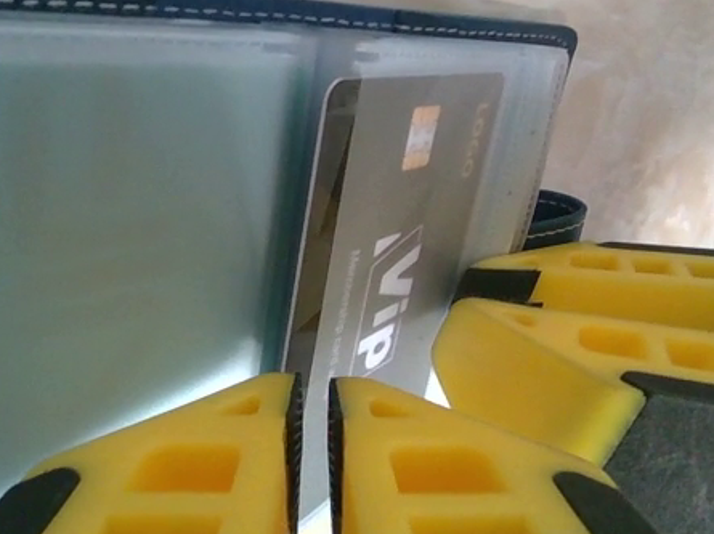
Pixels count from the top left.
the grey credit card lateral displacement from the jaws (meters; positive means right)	+0.014
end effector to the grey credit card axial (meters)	0.029
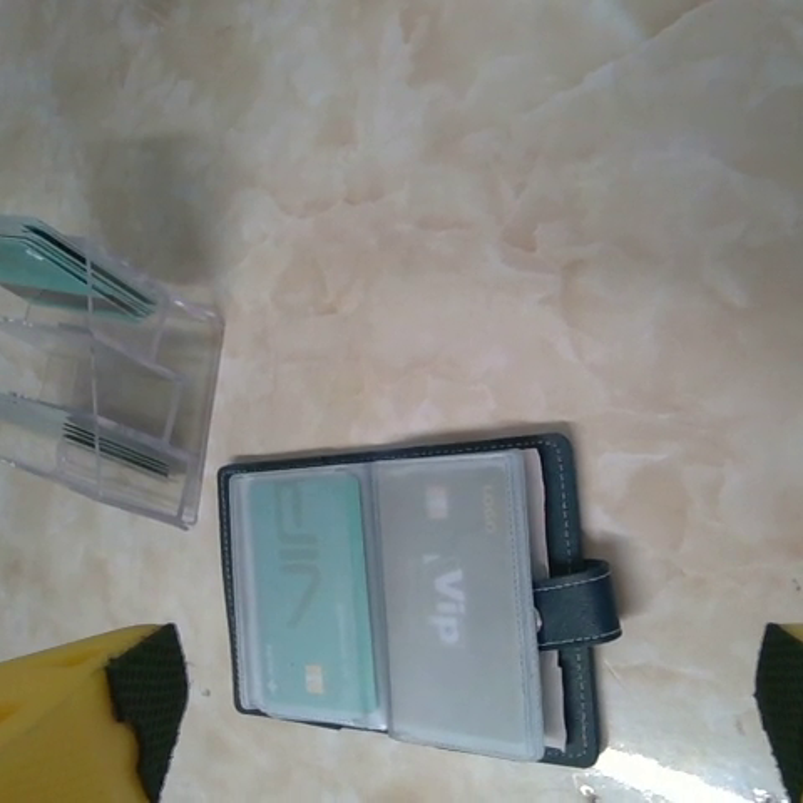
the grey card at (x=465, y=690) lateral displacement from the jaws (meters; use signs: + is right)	-0.001
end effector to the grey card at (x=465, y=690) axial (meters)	0.084
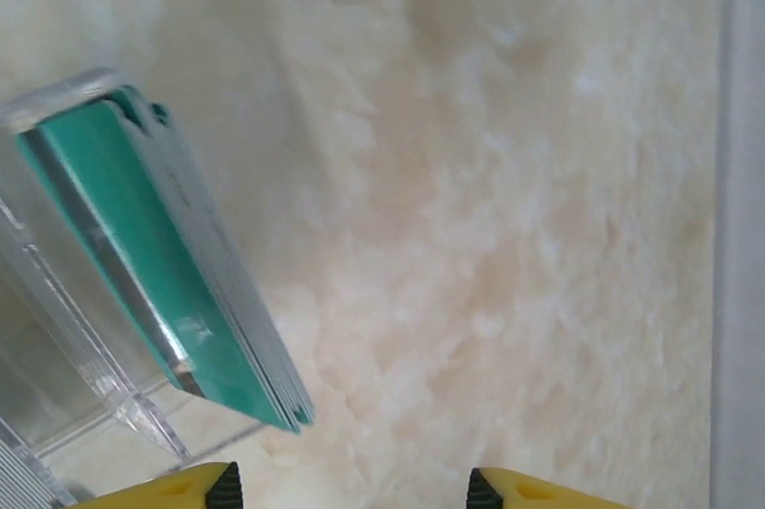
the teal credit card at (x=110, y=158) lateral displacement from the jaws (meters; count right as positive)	-0.050
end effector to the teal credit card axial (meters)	0.035
